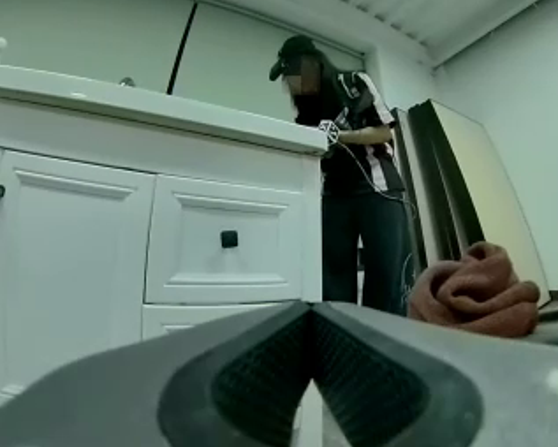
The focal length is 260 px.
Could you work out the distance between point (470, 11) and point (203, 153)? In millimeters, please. 3032 millimeters
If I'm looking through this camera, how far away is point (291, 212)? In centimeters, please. 56.3 centimeters
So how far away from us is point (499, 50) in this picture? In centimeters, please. 175.8 centimeters
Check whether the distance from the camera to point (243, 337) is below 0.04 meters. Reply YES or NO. NO
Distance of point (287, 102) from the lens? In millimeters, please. 1931 millimeters
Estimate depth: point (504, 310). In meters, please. 0.113 meters
